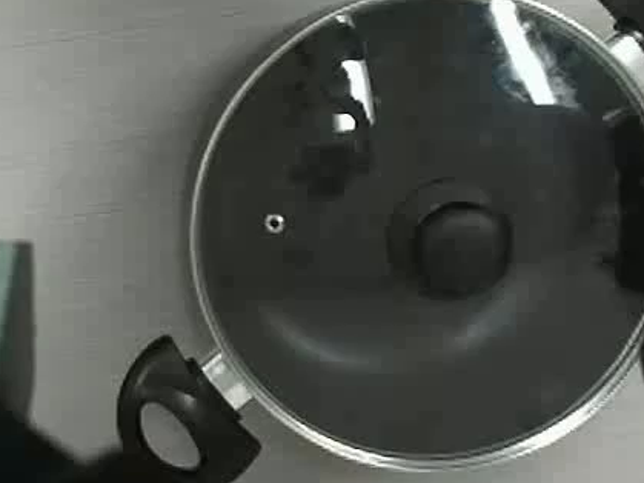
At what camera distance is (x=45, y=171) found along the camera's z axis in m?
0.68

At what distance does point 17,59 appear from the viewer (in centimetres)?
66.5

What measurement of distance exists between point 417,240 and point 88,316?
0.746ft

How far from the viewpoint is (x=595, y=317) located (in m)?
0.61

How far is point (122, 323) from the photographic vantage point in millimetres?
705

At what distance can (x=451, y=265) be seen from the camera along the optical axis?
59.0cm

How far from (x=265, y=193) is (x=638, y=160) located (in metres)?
0.18

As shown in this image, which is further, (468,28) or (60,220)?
(60,220)

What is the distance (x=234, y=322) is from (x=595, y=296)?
183 millimetres

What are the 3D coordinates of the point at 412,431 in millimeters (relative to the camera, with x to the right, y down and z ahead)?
(45, 99, 621)

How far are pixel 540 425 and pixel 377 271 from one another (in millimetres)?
110

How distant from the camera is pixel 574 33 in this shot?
568mm

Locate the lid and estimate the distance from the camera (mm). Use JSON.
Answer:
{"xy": [368, 337], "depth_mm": 625}

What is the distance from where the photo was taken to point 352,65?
0.59m

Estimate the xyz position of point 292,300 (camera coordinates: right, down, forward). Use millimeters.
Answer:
(-17, 31, 616)

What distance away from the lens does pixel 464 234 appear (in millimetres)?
584
